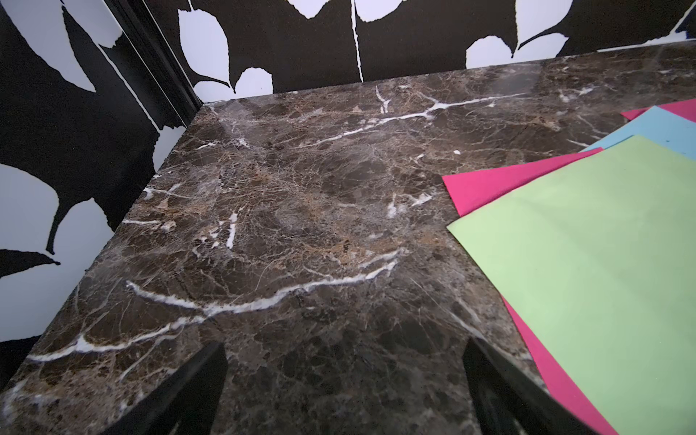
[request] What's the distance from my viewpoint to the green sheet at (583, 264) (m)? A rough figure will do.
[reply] ~0.16 m
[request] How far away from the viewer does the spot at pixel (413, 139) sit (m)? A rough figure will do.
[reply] ~0.27 m
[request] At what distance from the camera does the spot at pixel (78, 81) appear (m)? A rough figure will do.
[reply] ~0.28 m
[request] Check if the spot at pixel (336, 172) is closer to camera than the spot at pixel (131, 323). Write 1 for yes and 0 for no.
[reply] 0
